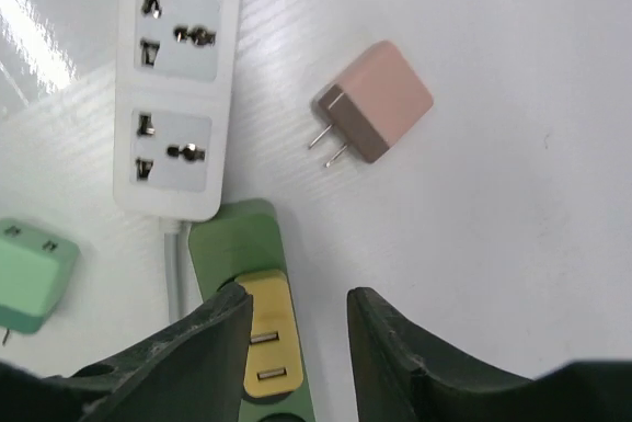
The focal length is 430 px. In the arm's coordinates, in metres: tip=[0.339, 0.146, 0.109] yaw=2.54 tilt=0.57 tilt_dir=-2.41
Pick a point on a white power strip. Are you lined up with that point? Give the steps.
White power strip: pixel (179, 23)
Going straight down, the gripper lands at: (281, 234)
Gap right in the picture ≈ -0.041 m
Gap up in the picture ≈ 0.093 m
Picture right, in the arm's axes = (cos(yaw), sin(yaw)) = (cos(2.54), sin(2.54)) = (-0.824, 0.566)
Picture up, in the arm's axes = (-sin(yaw), cos(yaw)) = (-0.566, -0.824)
Move = gap right * picture right + gap up * picture up = -0.041 * (-0.824, 0.566) + 0.093 * (-0.566, -0.824) = (-0.019, -0.100) m
Goal = tip + move = (0.339, 0.146) + (-0.019, -0.100) = (0.320, 0.046) m
Distance to move = sqrt((-0.019)^2 + (-0.100)^2) = 0.102 m
Lined up (within 0.02 m)? 0.102 >= 0.02, so no
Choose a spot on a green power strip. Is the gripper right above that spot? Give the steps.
Green power strip: pixel (237, 247)
Going straight down, the gripper lands at: (281, 234)
Gap right in the picture ≈ -0.022 m
Gap up in the picture ≈ -0.005 m
Picture right, in the arm's axes = (cos(yaw), sin(yaw)) = (cos(2.54), sin(2.54)) = (-0.824, 0.566)
Picture up, in the arm's axes = (-sin(yaw), cos(yaw)) = (-0.566, -0.824)
Move = gap right * picture right + gap up * picture up = -0.022 * (-0.824, 0.566) + (-0.005) * (-0.566, -0.824) = (0.021, -0.008) m
Goal = tip + move = (0.339, 0.146) + (0.021, -0.008) = (0.360, 0.138) m
Distance to move = sqrt(0.021^2 + (-0.008)^2) = 0.022 m
Lined up (within 0.02 m)? 0.022 >= 0.02, so no
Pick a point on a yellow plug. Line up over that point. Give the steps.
Yellow plug: pixel (273, 367)
Going straight down, the gripper lands at: (281, 234)
Gap right in the picture ≈ -0.009 m
Gap up in the picture ≈ -0.042 m
Picture right, in the arm's axes = (cos(yaw), sin(yaw)) = (cos(2.54), sin(2.54)) = (-0.824, 0.566)
Picture up, in the arm's axes = (-sin(yaw), cos(yaw)) = (-0.566, -0.824)
Move = gap right * picture right + gap up * picture up = -0.009 * (-0.824, 0.566) + (-0.042) * (-0.566, -0.824) = (0.031, 0.030) m
Goal = tip + move = (0.339, 0.146) + (0.031, 0.030) = (0.370, 0.176) m
Distance to move = sqrt(0.031^2 + 0.030^2) = 0.043 m
Lined up already (within 0.02 m)? 0.043 >= 0.02, so no
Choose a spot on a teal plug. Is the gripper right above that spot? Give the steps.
Teal plug: pixel (13, 281)
Going straight down, the gripper lands at: (281, 234)
Gap right in the picture ≈ -0.128 m
Gap up in the picture ≈ -0.019 m
Picture right, in the arm's axes = (cos(yaw), sin(yaw)) = (cos(2.54), sin(2.54)) = (-0.824, 0.566)
Picture up, in the arm's axes = (-sin(yaw), cos(yaw)) = (-0.566, -0.824)
Move = gap right * picture right + gap up * picture up = -0.128 * (-0.824, 0.566) + (-0.019) * (-0.566, -0.824) = (0.116, -0.057) m
Goal = tip + move = (0.339, 0.146) + (0.116, -0.057) = (0.455, 0.089) m
Distance to move = sqrt(0.116^2 + (-0.057)^2) = 0.129 m
Lined up (within 0.02 m)? 0.129 >= 0.02, so no
